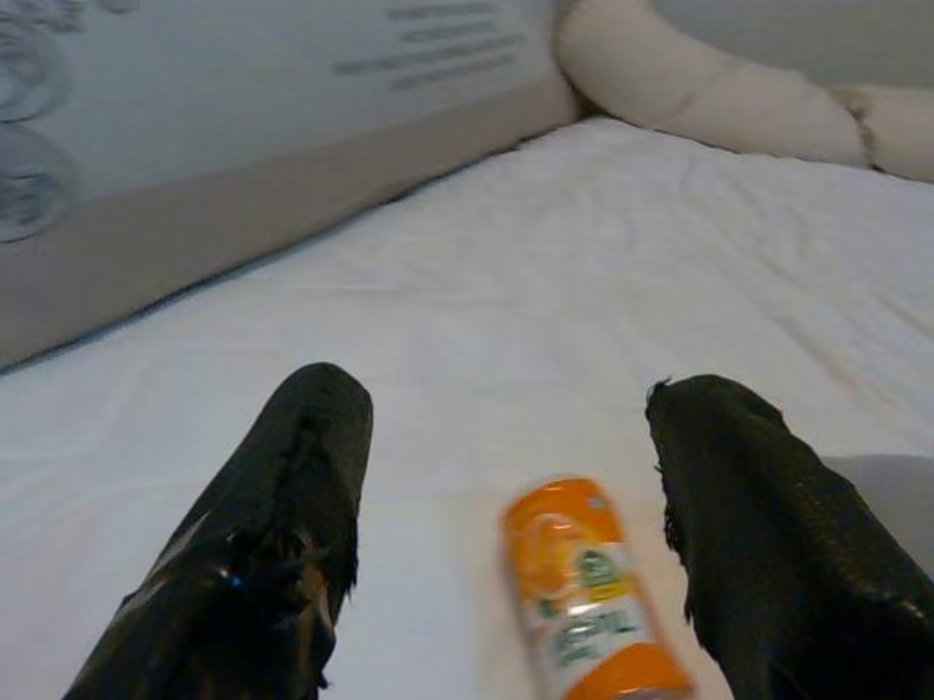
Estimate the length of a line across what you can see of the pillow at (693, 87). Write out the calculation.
True size ≈ 48.5 cm
Edge pixels: (561, 24), (852, 164)
Size in pixels = √((852 - 561)² + (164 - 24)²) = 323 px
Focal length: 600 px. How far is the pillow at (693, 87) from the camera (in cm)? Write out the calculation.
Distance = focal length · true size / size in pixels = 600 · 48.5 / 323 = 90.1 cm
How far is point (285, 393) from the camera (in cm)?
9.1
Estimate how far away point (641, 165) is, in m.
0.81
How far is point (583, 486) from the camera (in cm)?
29.6
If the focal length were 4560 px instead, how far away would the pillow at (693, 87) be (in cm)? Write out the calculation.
Distance = focal length · true size / size in pixels = 4560 · 48.5 / 323 = 684.7 cm
